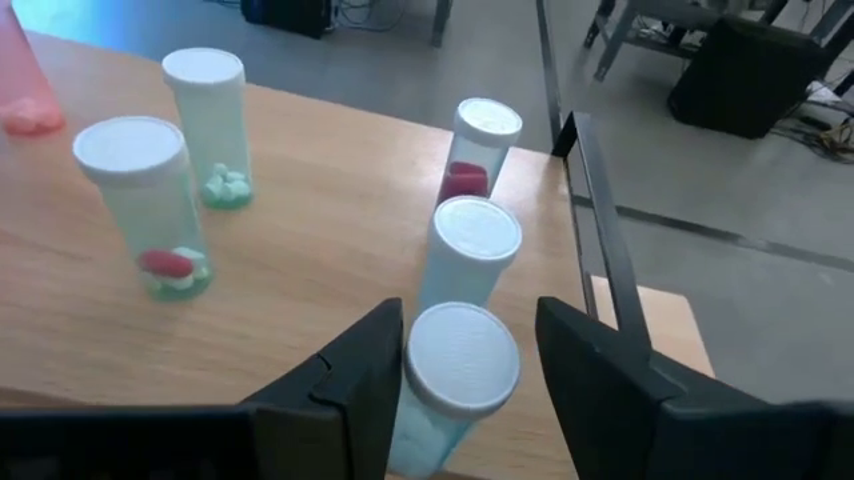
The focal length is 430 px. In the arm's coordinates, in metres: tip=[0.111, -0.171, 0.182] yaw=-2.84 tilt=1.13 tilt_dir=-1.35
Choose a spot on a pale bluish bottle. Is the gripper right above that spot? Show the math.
Pale bluish bottle: at (461, 359)
Going straight down, the gripper lands at: (438, 406)
Error right in the picture ~ -0.006 m (measured in the arm's xy plane; from this camera angle, the point appears right of the landing spot)
Error up in the picture ~ -0.017 m (measured in the arm's xy plane; from this camera angle, the point appears above the landing spot)
Picture right, in the arm's axes = (cos(yaw), sin(yaw)) = (cos(-2.84), sin(-2.84)) = (-0.955, -0.297)
Picture up, in the arm's axes = (-sin(yaw), cos(yaw)) = (0.297, -0.955)
Move = error right * picture right + error up * picture up = -0.006 * (-0.955, -0.297) + (-0.017) * (0.297, -0.955) = (0.001, 0.018) m
Target = tip + move = (0.111, -0.171) + (0.001, 0.018) = (0.112, -0.153) m
Distance to move = sqrt(0.001**2 + 0.018**2) = 0.018 m
Lined up (within 0.02 m)? 0.018 < 0.02, so yes
